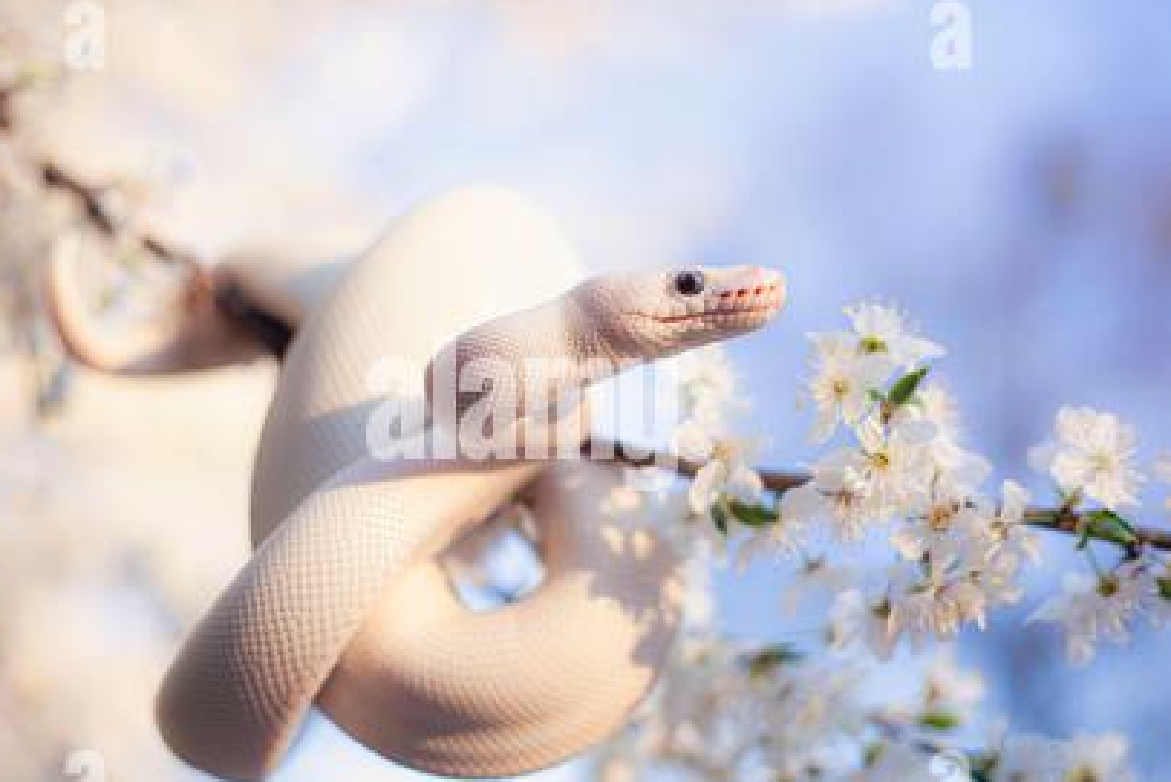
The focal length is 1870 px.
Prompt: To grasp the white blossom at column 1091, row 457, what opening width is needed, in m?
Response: About 0.024 m.

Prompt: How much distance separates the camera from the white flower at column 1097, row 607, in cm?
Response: About 42.3 cm.

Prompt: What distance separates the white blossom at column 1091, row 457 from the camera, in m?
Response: About 0.412 m.

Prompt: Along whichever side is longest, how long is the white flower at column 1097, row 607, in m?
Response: About 0.028 m.

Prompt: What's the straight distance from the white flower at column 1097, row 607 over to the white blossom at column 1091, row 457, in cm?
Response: About 3.6 cm.

